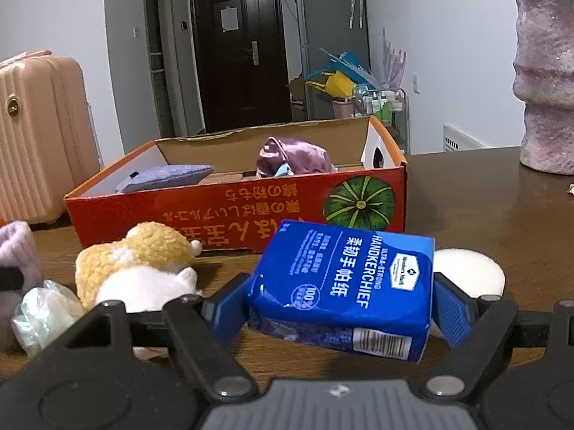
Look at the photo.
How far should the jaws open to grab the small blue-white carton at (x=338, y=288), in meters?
~0.062 meters
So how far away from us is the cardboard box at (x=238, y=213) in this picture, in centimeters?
~28.8 centimeters
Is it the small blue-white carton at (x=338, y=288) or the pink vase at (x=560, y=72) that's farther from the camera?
The pink vase
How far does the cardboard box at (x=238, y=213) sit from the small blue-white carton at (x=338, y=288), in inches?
~7.4 inches
